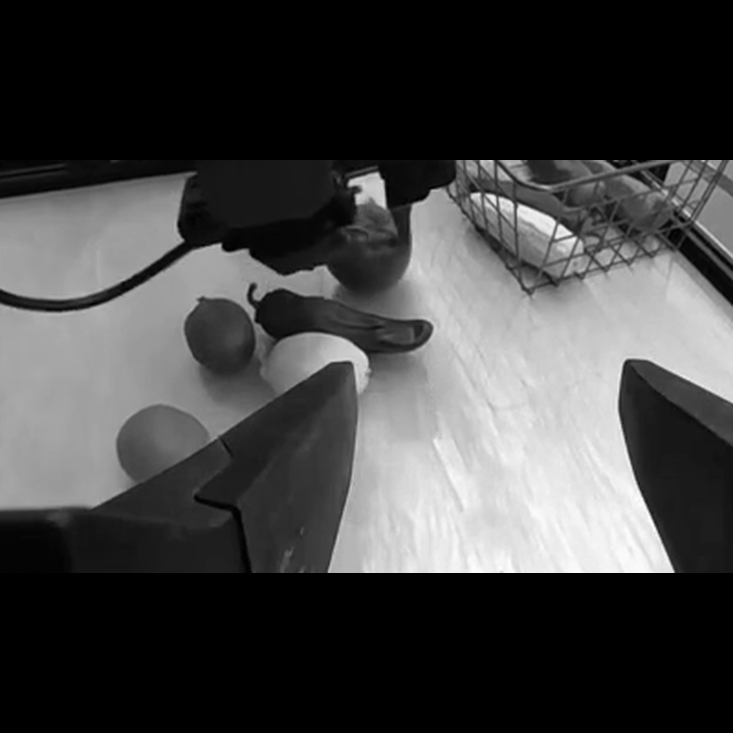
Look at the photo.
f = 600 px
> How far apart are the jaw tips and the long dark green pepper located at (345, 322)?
About 12.6 inches.
